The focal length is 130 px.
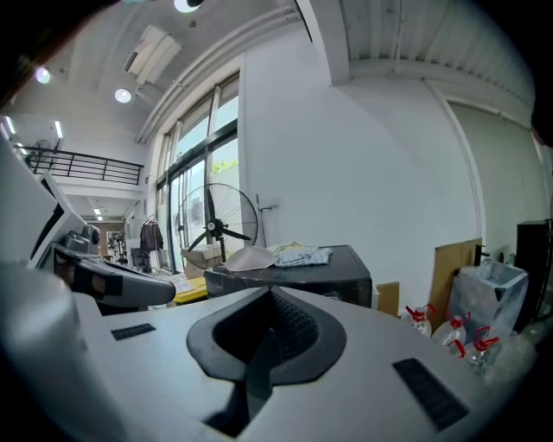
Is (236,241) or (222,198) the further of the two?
(236,241)

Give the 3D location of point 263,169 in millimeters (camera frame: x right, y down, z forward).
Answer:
(-106, -498, 1207)

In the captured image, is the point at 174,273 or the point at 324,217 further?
the point at 174,273

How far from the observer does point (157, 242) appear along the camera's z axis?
93.90 inches

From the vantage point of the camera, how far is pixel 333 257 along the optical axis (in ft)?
1.618

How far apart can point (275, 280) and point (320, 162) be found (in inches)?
38.88

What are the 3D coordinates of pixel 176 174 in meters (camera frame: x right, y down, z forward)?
(-2.206, -1.049, 2.455)

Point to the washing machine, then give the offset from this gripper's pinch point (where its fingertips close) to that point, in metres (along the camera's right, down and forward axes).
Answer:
(333,275), offset (0.161, 0.091, 0.210)

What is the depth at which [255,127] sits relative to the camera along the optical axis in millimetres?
1253

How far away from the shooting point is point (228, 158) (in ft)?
5.901

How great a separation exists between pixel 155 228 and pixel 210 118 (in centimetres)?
260.8

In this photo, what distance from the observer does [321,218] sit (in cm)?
100.2

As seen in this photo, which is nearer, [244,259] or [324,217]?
[244,259]

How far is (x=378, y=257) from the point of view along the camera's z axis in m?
0.821

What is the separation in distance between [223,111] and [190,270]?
2692mm

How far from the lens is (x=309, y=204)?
1.039 meters

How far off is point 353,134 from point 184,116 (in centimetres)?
430.8

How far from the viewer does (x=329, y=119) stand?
3.090 feet
